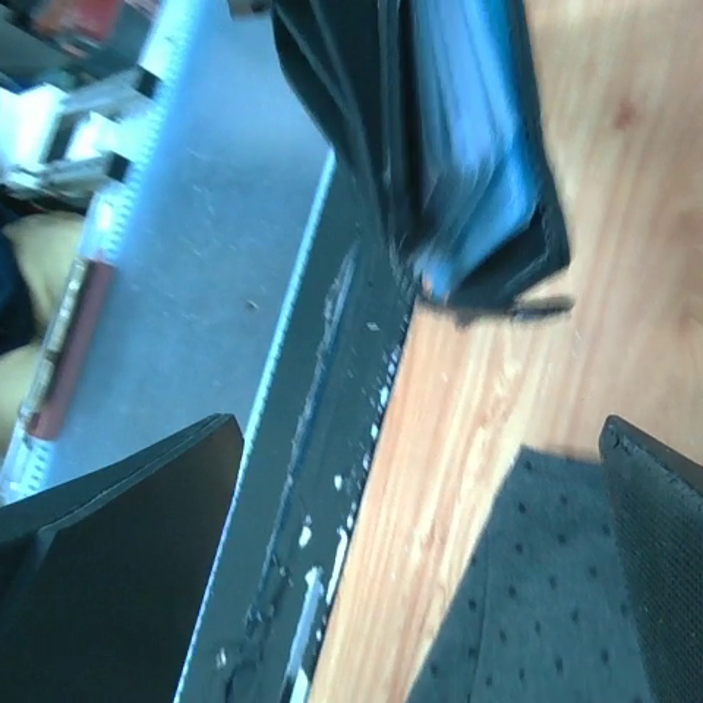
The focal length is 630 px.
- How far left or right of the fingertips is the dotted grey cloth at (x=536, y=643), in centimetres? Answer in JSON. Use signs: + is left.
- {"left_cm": -5.1}
